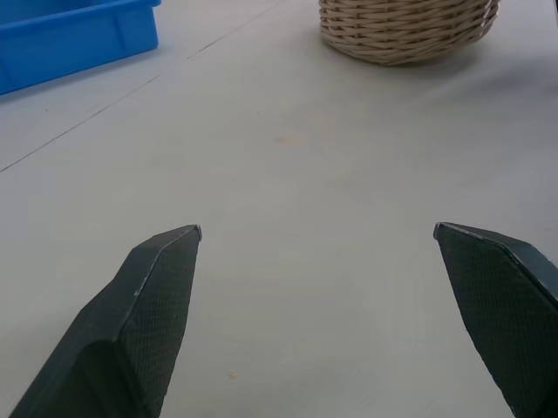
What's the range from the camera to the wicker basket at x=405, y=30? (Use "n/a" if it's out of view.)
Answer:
32.9 cm.
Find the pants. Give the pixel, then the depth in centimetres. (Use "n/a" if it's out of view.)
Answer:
n/a
